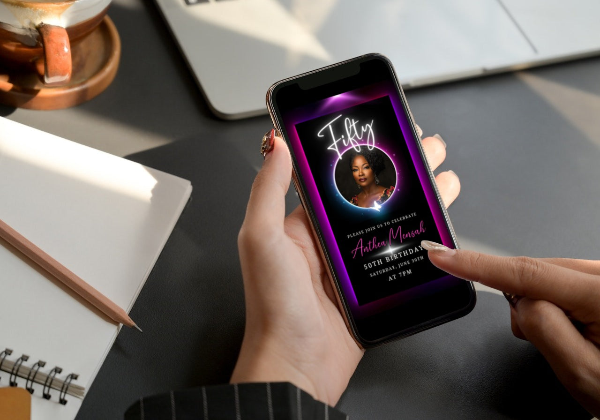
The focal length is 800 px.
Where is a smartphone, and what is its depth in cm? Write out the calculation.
Position in the image: (370, 198)
Opposite edges: (325, 68), (413, 332)
Apparent span = sqrt((413 - 325)**2 + (332 - 68)**2) = 278 px
Real span ~ 14.0 cm
Distance from the camera = focal length * real span / apparent span = 800 * 14.0 / 278 = 40.3 cm
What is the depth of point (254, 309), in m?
0.376
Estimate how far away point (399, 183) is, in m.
0.409
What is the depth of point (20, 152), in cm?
41.3
